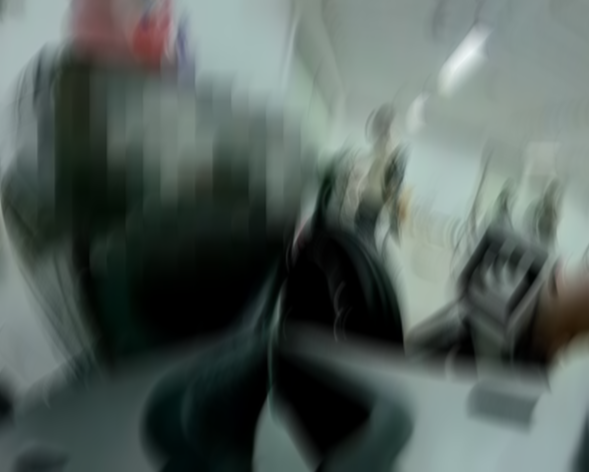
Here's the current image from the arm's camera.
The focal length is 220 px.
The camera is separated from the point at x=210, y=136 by 173 millimeters.
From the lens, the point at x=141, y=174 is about 124 millimeters away.
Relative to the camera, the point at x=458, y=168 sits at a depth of 4712 millimeters.
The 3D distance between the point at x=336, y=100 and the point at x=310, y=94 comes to 2088 millimeters.
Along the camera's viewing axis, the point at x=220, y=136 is 185 millimeters out.
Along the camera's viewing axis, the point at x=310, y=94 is 3133 millimeters out.
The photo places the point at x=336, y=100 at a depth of 4780 millimeters.
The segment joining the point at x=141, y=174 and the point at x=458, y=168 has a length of 6421 millimeters.
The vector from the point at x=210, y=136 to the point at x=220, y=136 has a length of 14 millimeters.
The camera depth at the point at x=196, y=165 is 167 millimeters.
